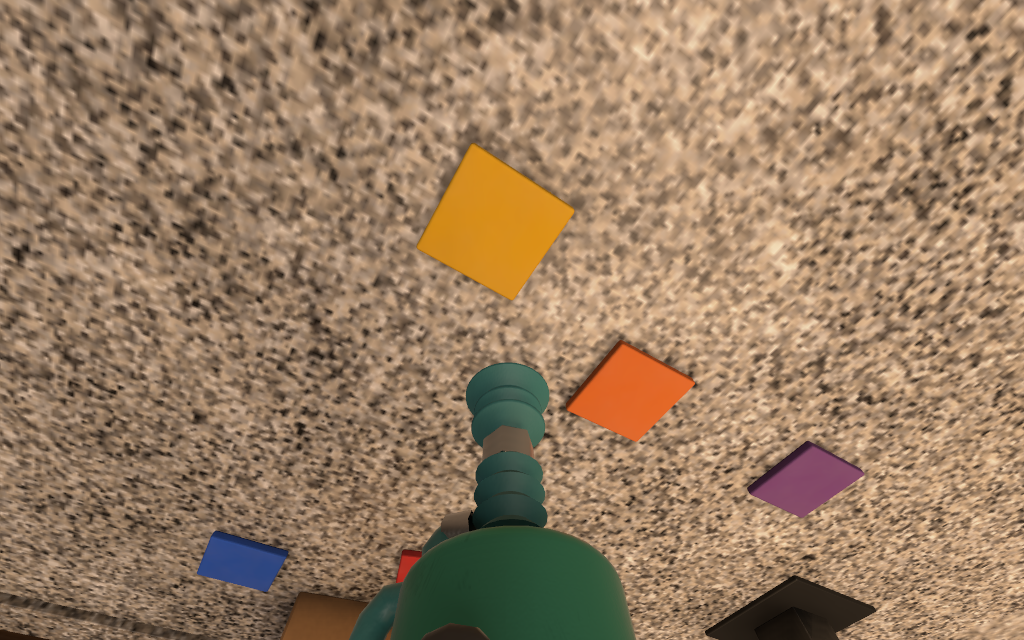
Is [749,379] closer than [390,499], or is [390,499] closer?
[749,379]

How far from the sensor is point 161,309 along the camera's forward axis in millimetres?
274

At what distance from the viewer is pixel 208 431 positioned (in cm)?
32.7

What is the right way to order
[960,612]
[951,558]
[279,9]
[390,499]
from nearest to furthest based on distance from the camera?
[279,9] < [390,499] < [951,558] < [960,612]

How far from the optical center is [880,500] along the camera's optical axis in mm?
388

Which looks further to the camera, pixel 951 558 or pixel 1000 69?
pixel 951 558

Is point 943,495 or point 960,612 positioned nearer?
point 943,495

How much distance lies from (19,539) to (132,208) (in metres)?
0.394

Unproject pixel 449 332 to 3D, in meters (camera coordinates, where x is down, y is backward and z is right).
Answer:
(0.009, -0.287, -0.044)

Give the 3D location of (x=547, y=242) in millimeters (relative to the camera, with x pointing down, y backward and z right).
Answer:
(-47, -248, 21)

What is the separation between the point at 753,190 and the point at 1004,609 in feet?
2.189

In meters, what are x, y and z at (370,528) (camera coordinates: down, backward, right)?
(0.199, -0.392, -0.135)

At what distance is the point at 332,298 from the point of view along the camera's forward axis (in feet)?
0.894

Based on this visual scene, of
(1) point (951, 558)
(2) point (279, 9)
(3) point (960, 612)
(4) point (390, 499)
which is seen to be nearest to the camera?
(2) point (279, 9)

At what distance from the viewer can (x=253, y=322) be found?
0.280m

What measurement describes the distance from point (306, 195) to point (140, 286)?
0.436 ft

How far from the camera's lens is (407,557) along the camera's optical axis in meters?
0.403

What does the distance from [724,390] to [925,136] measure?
19.3 centimetres

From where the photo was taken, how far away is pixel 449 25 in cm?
20.1

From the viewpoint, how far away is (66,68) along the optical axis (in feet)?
0.678

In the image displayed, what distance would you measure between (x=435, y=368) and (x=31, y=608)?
539mm

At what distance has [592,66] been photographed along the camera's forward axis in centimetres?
21.1

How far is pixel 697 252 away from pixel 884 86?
0.399 ft
